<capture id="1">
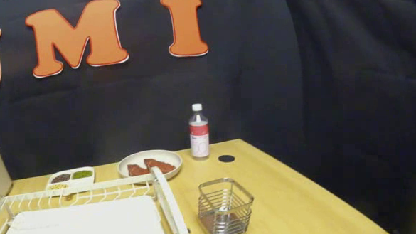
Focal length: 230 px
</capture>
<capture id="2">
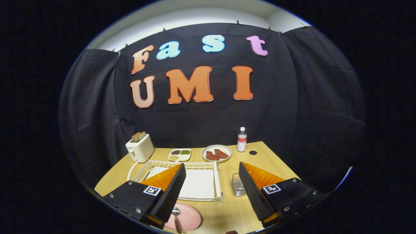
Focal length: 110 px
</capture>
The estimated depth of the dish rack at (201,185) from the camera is 15.0 inches.
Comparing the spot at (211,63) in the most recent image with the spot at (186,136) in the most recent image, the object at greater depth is the spot at (186,136) in the most recent image.
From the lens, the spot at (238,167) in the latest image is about 19.4 inches away.
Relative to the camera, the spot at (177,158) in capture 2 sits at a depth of 23.6 inches.
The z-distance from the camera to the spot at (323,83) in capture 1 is 33.3 inches.
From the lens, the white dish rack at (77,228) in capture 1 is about 13.6 inches away.
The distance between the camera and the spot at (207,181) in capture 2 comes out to 15.9 inches.
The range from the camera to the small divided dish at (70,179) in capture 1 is 22.4 inches.
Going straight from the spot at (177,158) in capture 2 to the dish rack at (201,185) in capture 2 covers 11.1 inches.
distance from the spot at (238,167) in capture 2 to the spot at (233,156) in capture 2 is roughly 4.5 inches
